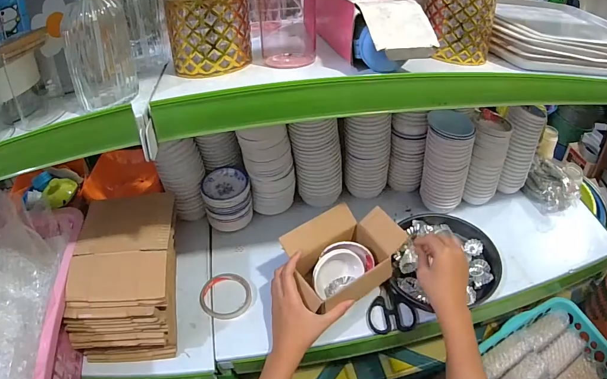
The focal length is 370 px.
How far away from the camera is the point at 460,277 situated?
0.454 m

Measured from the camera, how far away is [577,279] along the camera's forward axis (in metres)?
0.640

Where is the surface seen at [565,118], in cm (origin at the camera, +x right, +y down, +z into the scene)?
(219.7, -61.1, 245.6)

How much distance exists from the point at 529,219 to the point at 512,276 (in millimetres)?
182

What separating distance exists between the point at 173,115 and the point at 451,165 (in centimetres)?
51.1

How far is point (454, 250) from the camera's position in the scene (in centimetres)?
46.0

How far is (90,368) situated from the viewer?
1.568ft

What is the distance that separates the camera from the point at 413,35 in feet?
1.125

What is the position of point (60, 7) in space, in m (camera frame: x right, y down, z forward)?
(-0.309, -0.228, 0.340)

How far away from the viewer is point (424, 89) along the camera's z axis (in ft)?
1.286

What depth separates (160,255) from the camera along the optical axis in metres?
0.484

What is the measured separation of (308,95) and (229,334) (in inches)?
15.22

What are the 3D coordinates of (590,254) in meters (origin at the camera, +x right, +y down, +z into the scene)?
(0.614, 0.139, 0.596)

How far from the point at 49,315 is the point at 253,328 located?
1.035 feet

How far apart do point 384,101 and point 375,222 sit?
23.6 cm

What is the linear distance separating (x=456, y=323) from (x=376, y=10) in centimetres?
39.1

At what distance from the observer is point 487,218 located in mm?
692

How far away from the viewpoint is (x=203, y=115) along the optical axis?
0.356m
